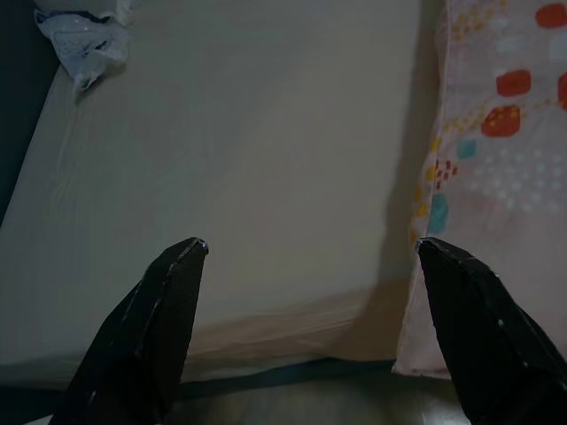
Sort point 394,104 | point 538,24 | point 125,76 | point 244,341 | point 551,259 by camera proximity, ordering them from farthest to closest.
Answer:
point 125,76
point 394,104
point 244,341
point 538,24
point 551,259

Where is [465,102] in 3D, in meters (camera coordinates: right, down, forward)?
(0.167, -0.102, 0.335)

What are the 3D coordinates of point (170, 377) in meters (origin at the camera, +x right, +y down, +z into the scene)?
(-0.026, 0.037, 0.080)

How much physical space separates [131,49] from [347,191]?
65.4 cm

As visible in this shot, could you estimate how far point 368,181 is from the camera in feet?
1.484

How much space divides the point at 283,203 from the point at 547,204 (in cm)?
28.7

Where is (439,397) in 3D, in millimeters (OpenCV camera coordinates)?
(308, 372, 719)

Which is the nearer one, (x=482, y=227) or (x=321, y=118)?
(x=482, y=227)

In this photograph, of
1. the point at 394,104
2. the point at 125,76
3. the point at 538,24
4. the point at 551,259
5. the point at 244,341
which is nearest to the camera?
the point at 551,259

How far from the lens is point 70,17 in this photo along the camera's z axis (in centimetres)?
84.1

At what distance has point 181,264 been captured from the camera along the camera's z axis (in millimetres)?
90

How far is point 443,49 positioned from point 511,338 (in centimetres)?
41.6

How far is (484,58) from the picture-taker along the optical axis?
347 millimetres

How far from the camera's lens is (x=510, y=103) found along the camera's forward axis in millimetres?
309

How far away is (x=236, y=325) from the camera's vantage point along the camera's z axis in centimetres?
42.1

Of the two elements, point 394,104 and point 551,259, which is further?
point 394,104

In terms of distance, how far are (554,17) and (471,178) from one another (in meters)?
0.180

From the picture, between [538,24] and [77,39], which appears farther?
[77,39]

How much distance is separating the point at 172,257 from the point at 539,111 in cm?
32.2

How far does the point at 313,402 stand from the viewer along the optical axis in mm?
779

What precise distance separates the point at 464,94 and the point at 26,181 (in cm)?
74.4

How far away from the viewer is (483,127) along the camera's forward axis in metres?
0.311

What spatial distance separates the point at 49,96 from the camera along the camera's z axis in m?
0.806
